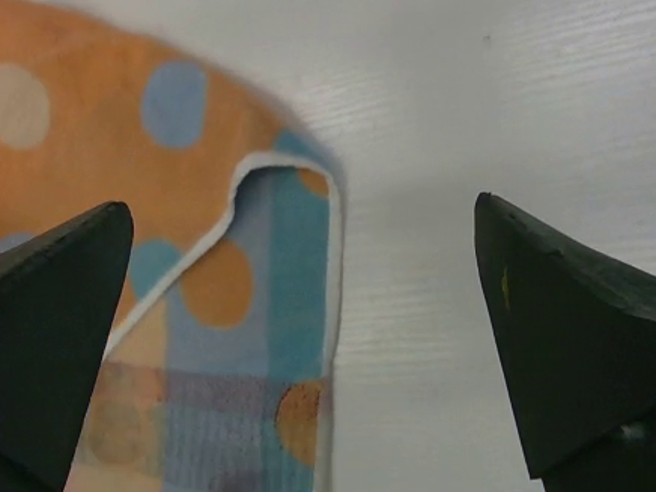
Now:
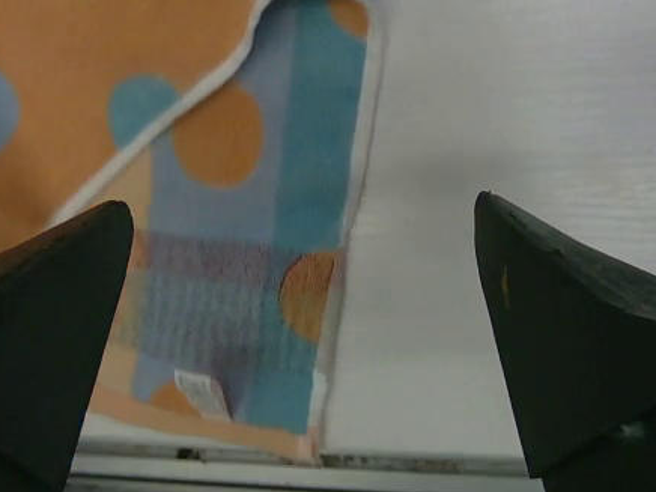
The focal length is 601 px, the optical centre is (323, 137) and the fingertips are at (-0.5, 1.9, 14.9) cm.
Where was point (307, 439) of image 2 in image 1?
out of view
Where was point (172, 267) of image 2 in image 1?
[186, 400]
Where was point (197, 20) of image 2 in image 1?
[191, 193]
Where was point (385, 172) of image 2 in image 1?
[357, 308]
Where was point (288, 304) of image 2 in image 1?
[284, 431]
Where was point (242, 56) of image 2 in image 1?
[228, 220]
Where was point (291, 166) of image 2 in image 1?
[277, 307]
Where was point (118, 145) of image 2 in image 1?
[137, 297]
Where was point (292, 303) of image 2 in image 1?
[288, 429]
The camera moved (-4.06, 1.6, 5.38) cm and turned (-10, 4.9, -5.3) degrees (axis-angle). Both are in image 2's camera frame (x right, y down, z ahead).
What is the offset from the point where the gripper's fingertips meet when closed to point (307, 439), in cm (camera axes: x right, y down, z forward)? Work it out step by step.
Same point in image 1: out of view, so can't triangulate
Depth by eye ≈ 26.4 cm
Right of the camera = (x - centre x) * depth / focal length = (307 - 323) * 26.4 / 601 = -0.7 cm
Down from the camera = (y - centre y) * depth / focal length = (439 - 137) * 26.4 / 601 = 13.3 cm
Offset = (right, down, depth) - fingertips = (-0.7, 13.3, 26.4) - (-0.5, 1.9, 14.9) = (-0.2, 11.4, 11.5) cm
Is that point where the fingertips would close? no
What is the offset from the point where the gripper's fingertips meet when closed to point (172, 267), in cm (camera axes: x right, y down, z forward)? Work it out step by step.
Same point in image 1: (186, 400)
Lens distortion: small
With the camera's turn undone = (186, 400) rotated by (10, -4.9, 5.3) degrees = (122, 272)
Shift in x = 122 - 172 = -50 px
Pixels from centre = 122 - 323 = -201 px
Depth = (focal length * move right - pixels from centre * move ahead) / shift = (601 * (-4.06) - (-201) * 5.38) / (-50) = (-2440.06 - (-1081.38)) / (-50) = -1358.68 / (-50) = 27.2 cm
Right of the camera = (x - centre x) * depth / focal length = (172 - 323) * 27.2 / 601 = -6.8 cm
Down from the camera = (y - centre y) * depth / focal length = (267 - 137) * 27.2 / 601 = 5.9 cm
Offset = (right, down, depth) - fingertips = (-6.8, 5.9, 27.2) - (-0.5, 1.9, 14.9) = (-6.3, 4.0, 12.3) cm
Is that point where the fingertips would close? no
